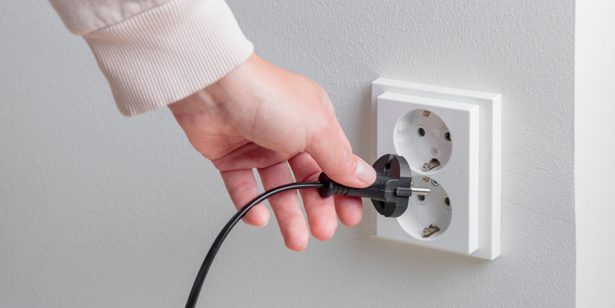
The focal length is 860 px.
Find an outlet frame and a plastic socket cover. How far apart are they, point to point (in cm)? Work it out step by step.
Outlet frame: pixel (483, 157), depth ≈ 54.4 cm
Plastic socket cover: pixel (443, 164), depth ≈ 55.8 cm
Offset across the image ≈ 2.4 cm
Depth offset = 55.8 - 54.4 = 1.4 cm
Total distance = √(offset across the image² + depth offset²) = √(2.4² + 1.4²) = 2.8 cm
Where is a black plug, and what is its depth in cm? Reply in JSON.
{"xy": [383, 187], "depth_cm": 54.0}
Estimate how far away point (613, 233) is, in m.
0.57
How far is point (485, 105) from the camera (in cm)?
53.7
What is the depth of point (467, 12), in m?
0.54
